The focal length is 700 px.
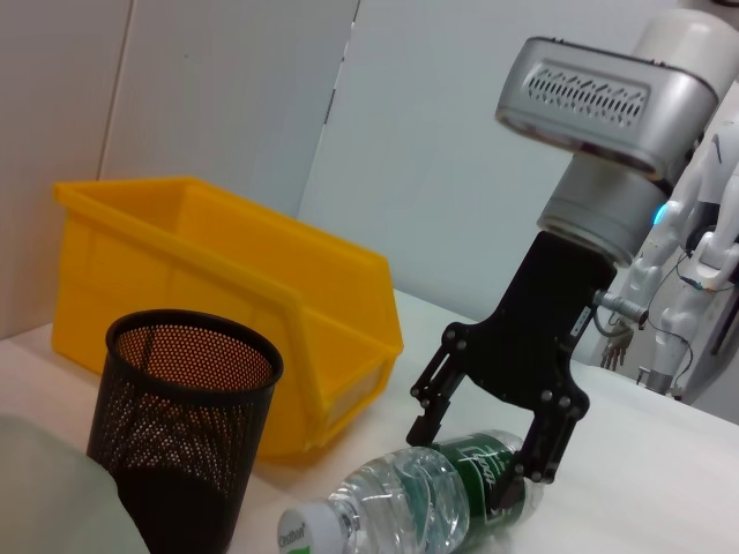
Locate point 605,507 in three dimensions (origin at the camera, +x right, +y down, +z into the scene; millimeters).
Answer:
(179, 168, 523)

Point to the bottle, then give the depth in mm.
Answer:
[393, 508], 362 mm

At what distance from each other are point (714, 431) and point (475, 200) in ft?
1.16

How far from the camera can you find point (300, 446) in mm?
419

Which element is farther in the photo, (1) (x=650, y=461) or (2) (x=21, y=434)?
(1) (x=650, y=461)

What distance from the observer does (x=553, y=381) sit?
38.7 cm

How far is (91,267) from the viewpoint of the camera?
45.5cm

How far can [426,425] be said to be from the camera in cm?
44.0

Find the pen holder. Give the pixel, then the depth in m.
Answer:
[185, 427], 0.307 m

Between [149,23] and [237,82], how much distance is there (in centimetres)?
14.3

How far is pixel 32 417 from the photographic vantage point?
0.42 m

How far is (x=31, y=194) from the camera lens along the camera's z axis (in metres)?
0.46

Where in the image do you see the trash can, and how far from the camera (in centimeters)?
(231, 289), 41.2 centimeters

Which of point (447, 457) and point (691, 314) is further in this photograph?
point (691, 314)

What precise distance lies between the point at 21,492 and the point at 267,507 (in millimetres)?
142

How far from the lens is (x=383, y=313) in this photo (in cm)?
52.1

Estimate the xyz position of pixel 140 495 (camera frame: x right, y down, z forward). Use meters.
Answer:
(-0.099, 0.096, 0.316)

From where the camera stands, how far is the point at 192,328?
36.8 cm

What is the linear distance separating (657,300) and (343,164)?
151.5 centimetres

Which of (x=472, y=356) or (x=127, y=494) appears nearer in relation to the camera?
(x=127, y=494)
